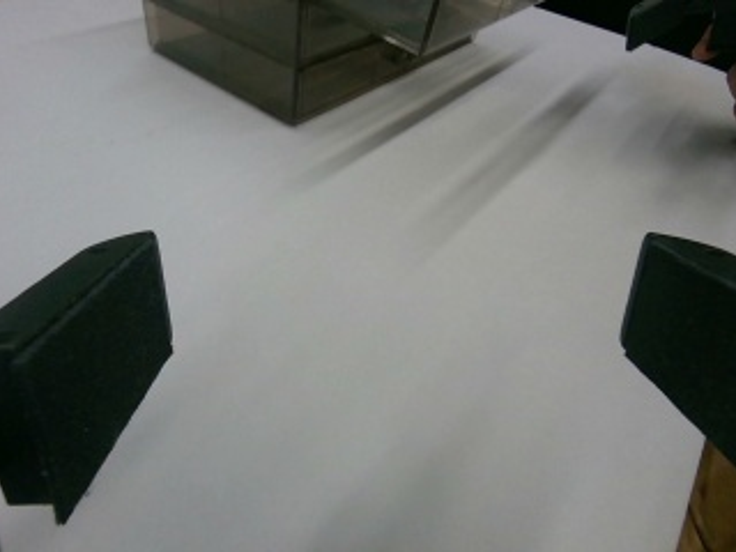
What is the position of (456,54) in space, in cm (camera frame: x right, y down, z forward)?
(7.4, -18.5, 41.6)

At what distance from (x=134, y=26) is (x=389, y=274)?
0.958 feet

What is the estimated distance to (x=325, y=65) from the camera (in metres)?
0.289

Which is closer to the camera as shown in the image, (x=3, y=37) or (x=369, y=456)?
(x=369, y=456)

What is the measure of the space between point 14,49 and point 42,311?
13.53 inches

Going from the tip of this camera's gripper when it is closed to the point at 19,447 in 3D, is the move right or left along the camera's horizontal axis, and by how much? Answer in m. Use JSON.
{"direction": "left", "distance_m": 0.051}

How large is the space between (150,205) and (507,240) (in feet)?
0.572

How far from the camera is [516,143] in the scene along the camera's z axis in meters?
0.325

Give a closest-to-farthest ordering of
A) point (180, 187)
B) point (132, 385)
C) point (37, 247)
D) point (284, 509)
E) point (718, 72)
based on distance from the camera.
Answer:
point (132, 385)
point (284, 509)
point (37, 247)
point (180, 187)
point (718, 72)

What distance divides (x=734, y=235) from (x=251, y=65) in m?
0.296

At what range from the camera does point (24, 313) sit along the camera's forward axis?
0.065m

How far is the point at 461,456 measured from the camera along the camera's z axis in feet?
0.553

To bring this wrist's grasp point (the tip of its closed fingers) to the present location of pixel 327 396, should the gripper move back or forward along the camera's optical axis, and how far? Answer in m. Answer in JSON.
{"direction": "forward", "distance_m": 0.065}

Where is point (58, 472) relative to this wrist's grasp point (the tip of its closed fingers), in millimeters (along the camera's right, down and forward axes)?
(-48, 24, -48)

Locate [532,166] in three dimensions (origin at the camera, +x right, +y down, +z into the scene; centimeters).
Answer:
(10.1, -6.7, 30.8)

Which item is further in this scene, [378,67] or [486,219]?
[378,67]

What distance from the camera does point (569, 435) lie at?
18.0 cm

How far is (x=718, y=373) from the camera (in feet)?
0.247

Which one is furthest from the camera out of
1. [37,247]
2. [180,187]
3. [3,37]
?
[3,37]

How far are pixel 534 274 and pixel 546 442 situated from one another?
0.285 feet

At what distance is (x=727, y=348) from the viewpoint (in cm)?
7.4

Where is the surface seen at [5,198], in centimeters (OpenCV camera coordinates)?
(-16.4, -3.5, 22.1)

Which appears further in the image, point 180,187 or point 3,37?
point 3,37

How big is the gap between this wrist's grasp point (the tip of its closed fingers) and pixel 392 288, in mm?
107

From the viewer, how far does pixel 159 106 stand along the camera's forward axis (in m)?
0.293

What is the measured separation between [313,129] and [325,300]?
0.445 ft

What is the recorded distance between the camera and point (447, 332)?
0.206 metres
